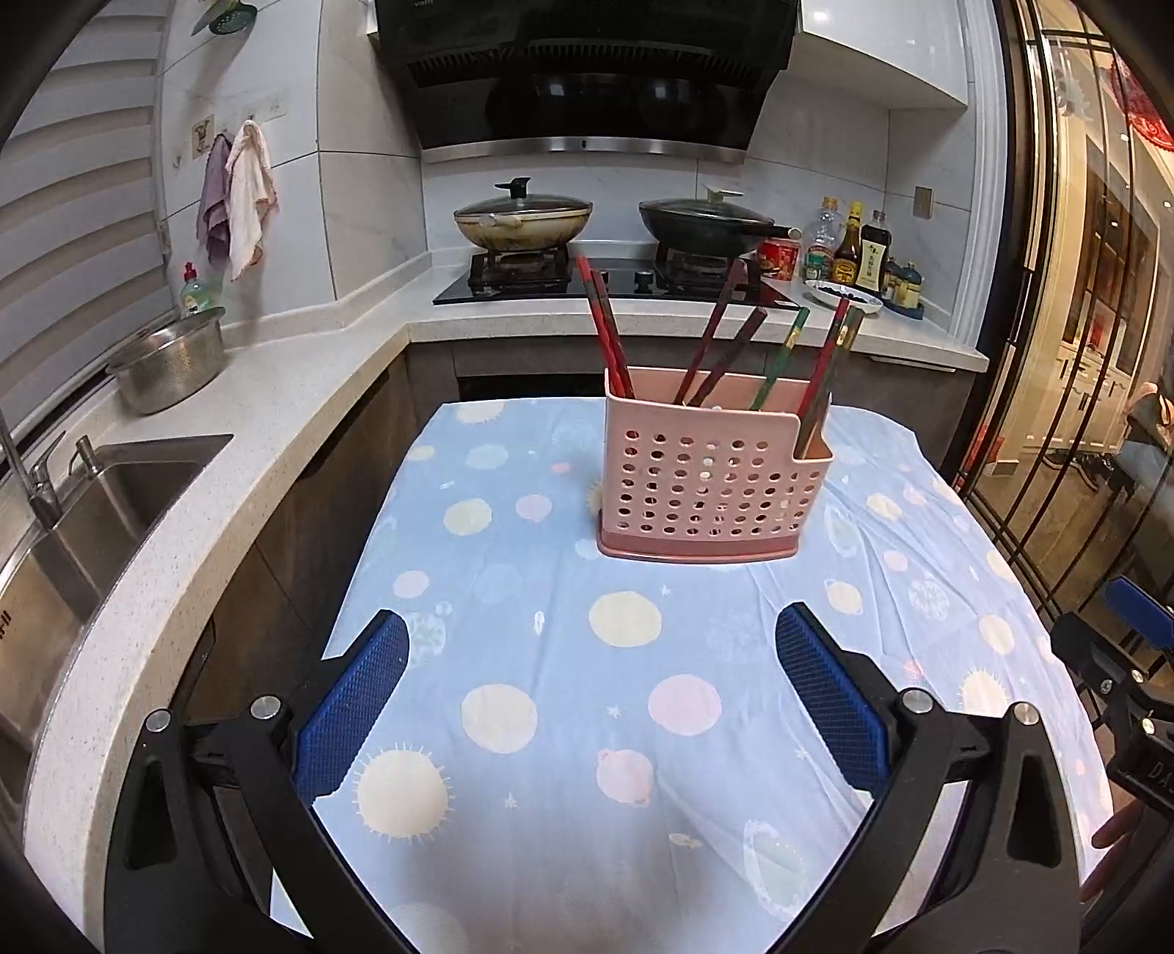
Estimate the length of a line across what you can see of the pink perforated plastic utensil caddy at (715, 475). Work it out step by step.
True span ≈ 15.2 cm
Opposite edges: (712, 562), (720, 381)
Span in pixels = √((720 − 712)² + (562 − 381)²) = 181 px
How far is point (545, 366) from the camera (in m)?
0.808
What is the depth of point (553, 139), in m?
0.948
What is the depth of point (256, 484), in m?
0.354
